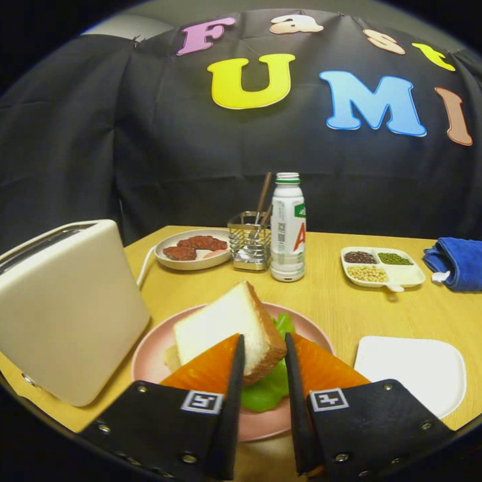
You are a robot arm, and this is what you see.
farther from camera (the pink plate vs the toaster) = the pink plate
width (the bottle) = 5.8 centimetres
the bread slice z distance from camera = 15.5 centimetres
